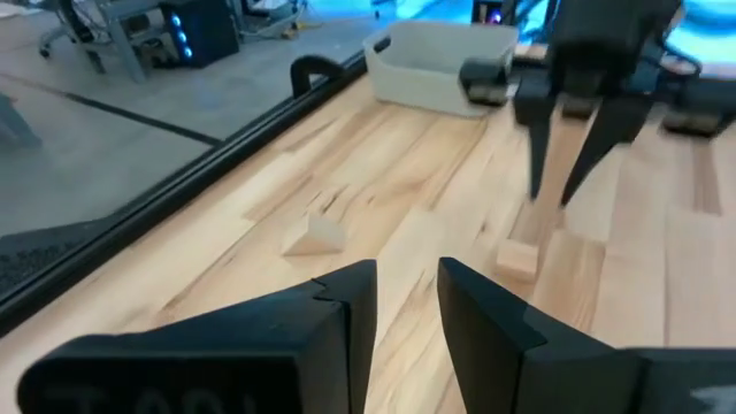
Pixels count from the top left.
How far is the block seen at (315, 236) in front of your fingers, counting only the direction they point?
208 millimetres

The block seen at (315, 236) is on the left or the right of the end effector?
left

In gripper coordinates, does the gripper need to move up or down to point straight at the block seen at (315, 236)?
down

